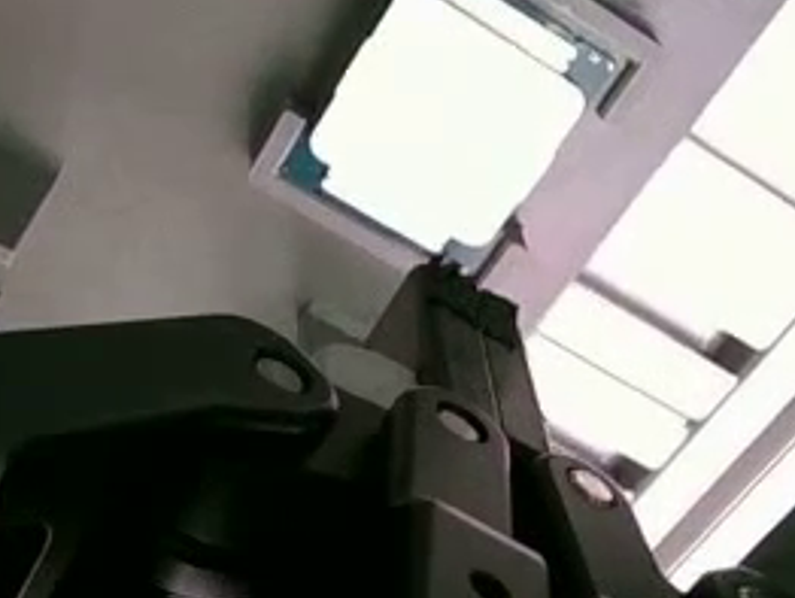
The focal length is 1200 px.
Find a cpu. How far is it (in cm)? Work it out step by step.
Location: (453, 116)
Opposite edges: (373, 223), (515, 7)
Size in pixels = sqrt((515 - 373)**2 + (223 - 7)**2) = 258 px
Physical size ~ 4.9 cm
Depth = focal length * physical size / size in pixels = 1200 * 4.9 / 258 = 22.8 cm
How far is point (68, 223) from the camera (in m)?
0.255
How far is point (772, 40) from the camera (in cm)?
24.1
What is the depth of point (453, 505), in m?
0.111
